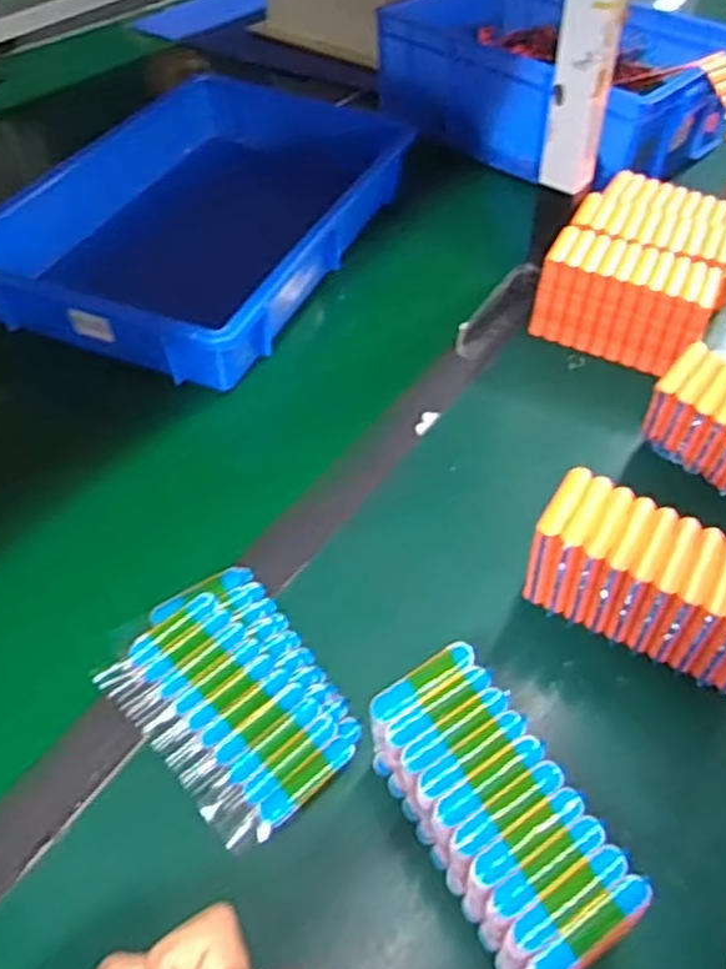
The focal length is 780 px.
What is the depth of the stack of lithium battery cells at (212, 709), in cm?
49.4
